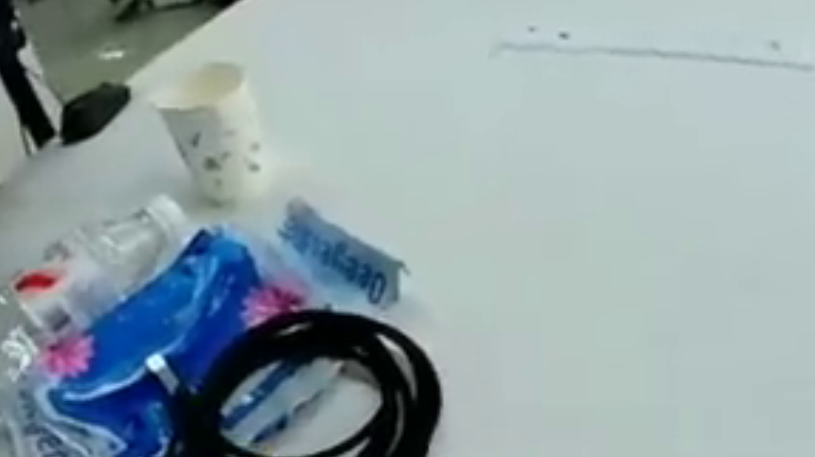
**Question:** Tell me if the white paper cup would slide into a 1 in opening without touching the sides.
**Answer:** No

